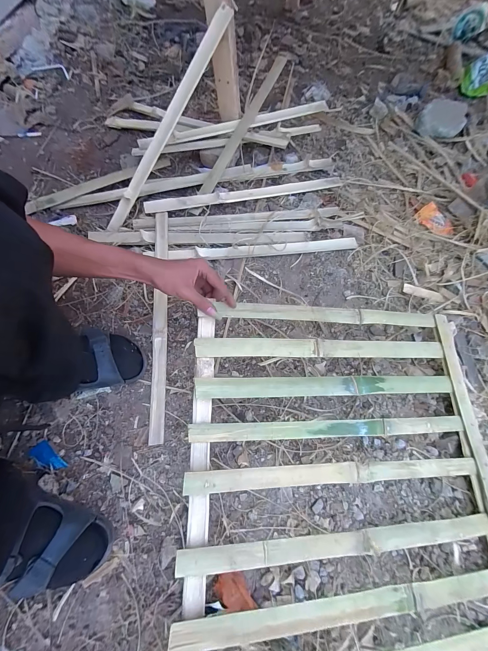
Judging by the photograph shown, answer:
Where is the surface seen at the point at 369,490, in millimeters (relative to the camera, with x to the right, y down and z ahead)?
(212, 280, 439)

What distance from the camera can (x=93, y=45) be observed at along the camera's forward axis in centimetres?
75.8

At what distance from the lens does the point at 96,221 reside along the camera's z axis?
0.60 m

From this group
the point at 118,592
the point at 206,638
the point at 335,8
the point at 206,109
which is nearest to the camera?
the point at 206,638

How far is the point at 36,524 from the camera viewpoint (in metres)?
0.36

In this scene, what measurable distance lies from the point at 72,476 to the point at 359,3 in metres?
1.82

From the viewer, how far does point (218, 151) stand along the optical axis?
2.163 ft

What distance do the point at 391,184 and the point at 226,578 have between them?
3.067ft

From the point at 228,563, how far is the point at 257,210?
0.67 meters

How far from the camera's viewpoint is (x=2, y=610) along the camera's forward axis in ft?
1.20

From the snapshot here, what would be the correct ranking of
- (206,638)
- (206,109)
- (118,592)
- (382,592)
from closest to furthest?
(206,638) → (382,592) → (118,592) → (206,109)

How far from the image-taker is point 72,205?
0.61 m

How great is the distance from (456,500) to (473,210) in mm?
654

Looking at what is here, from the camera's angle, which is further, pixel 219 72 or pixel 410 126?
pixel 410 126

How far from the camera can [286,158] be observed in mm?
705

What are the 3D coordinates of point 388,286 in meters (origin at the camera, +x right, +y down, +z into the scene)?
(0.331, -0.089, 0.594)

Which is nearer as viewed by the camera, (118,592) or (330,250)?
(118,592)

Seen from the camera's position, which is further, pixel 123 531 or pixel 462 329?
pixel 462 329

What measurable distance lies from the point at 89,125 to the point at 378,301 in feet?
2.83

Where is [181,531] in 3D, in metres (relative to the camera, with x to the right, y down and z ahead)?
(-0.100, 0.326, 0.408)

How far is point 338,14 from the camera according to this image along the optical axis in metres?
1.00

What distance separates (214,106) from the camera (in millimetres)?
788

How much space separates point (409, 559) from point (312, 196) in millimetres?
739
